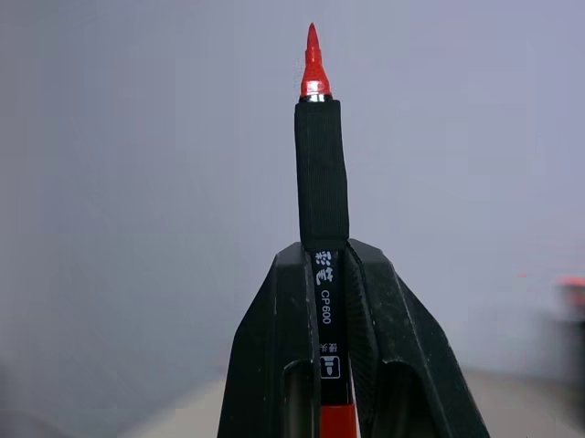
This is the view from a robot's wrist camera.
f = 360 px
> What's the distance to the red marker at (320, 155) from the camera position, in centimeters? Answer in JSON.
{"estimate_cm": 9.8}
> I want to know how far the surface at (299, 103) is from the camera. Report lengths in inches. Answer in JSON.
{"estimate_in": 4.0}
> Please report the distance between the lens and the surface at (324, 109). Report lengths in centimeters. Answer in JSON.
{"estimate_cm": 9.9}
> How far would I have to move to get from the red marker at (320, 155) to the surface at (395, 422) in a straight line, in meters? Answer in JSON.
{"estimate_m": 0.065}
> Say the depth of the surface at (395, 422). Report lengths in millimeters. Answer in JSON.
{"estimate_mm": 61}
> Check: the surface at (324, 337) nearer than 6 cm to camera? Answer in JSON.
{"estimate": false}
